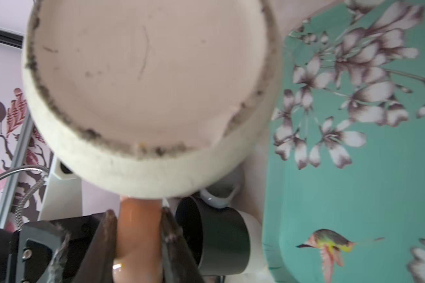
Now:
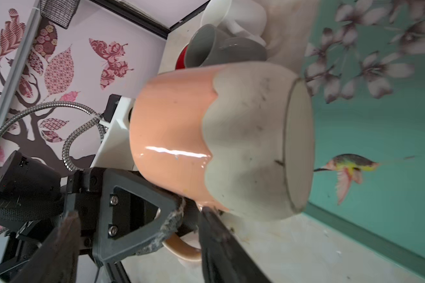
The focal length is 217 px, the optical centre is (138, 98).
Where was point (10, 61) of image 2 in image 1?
[17, 135]
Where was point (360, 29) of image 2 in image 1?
[314, 92]
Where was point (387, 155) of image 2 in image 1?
[359, 234]
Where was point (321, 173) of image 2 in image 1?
[305, 249]
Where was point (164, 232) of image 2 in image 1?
moved
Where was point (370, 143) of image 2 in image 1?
[342, 218]
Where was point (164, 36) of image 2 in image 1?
hidden
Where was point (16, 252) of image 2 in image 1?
out of view
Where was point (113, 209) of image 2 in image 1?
moved
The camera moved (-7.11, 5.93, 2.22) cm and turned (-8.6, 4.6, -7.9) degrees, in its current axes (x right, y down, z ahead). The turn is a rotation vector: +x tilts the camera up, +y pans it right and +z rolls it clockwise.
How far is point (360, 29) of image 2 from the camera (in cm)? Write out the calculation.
Match in image 1: (314, 92)
Lens distortion: small, but non-square pixels can throw off triangulation
Depth by eye ≈ 26.5 cm
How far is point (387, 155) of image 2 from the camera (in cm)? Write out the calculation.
Match in image 1: (359, 234)
Lens distortion: small, but non-square pixels can throw off triangulation
Depth by eye ≈ 21.1 cm
